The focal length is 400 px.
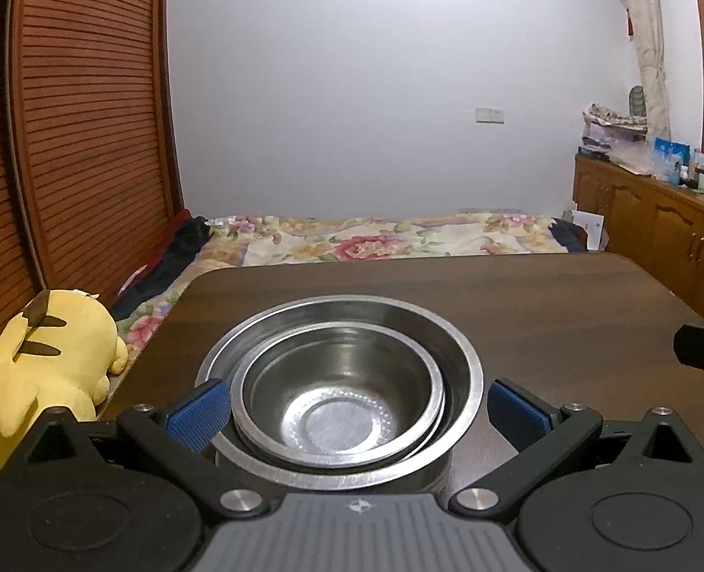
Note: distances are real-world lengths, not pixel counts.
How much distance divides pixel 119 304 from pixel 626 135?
2.510 m

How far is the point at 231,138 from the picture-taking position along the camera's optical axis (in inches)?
85.40

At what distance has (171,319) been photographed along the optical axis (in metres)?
0.452

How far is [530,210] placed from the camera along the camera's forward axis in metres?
2.317

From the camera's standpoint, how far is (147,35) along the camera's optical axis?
40.22 inches

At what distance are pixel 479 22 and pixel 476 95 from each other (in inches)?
18.19

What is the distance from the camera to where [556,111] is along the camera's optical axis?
203.0cm

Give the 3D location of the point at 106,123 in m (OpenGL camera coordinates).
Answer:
(-0.689, 0.453, -0.896)

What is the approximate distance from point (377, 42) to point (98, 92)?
1.600 meters

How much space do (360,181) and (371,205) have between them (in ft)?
0.510

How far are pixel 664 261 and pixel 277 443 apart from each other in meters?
1.848

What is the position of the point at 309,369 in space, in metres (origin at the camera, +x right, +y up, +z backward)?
(-0.031, -0.060, -0.284)

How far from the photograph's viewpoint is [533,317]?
41.2 cm

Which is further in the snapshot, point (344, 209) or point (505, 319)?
point (344, 209)

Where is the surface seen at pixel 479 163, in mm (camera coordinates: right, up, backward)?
(753, 728, -2211)

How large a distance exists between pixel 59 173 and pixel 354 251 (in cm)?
93.5

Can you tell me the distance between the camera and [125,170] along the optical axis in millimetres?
1036

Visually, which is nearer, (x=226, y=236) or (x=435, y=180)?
(x=226, y=236)

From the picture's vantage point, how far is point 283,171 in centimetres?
225.6

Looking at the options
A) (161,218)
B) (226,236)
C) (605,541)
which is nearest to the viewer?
(605,541)

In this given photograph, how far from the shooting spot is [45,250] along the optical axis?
68.7 cm

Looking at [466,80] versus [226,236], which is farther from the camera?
[466,80]

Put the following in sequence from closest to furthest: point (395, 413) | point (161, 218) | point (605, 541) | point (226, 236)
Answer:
point (605, 541) < point (395, 413) < point (161, 218) < point (226, 236)
